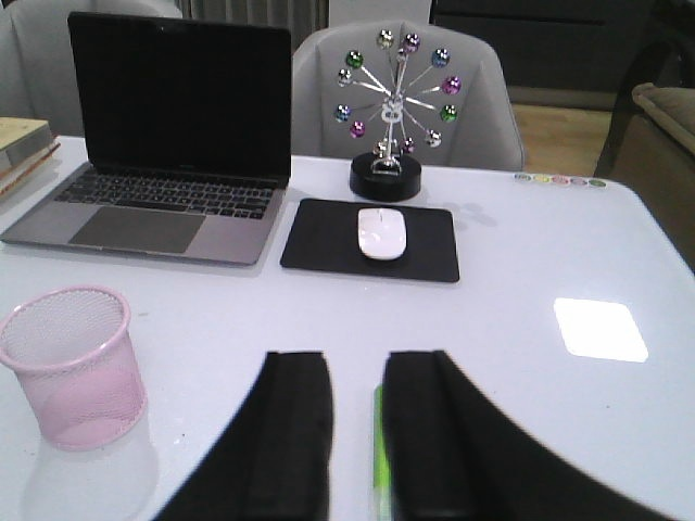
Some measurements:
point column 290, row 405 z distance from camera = 9 centimeters
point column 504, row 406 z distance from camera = 47 centimeters
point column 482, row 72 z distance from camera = 91 centimeters
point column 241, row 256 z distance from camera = 62 centimeters
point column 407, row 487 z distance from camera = 8 centimeters
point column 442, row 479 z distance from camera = 8 centimeters
